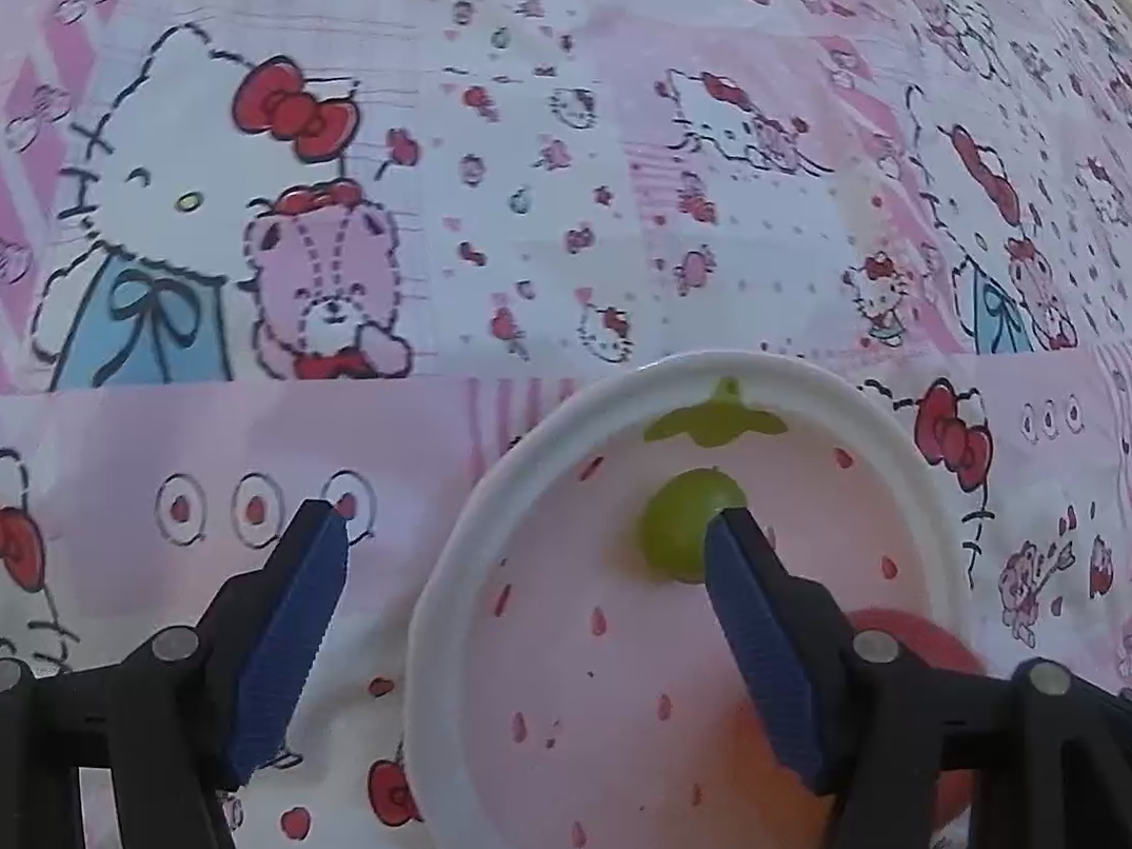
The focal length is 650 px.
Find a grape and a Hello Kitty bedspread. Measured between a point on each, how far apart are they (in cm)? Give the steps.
Grape: at (679, 512), depth ≈ 17.7 cm
Hello Kitty bedspread: at (329, 84), depth ≈ 19.6 cm
Difference across the image ≈ 17.2 cm
Depth difference = 19.6 - 17.7 = 1.9 cm
Straight-line distance = √(difference across the image² + depth difference²) = √(17.2² + 1.9²) = 17.3 cm
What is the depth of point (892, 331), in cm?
21.5
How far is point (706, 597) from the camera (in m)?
0.19
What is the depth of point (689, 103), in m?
0.23
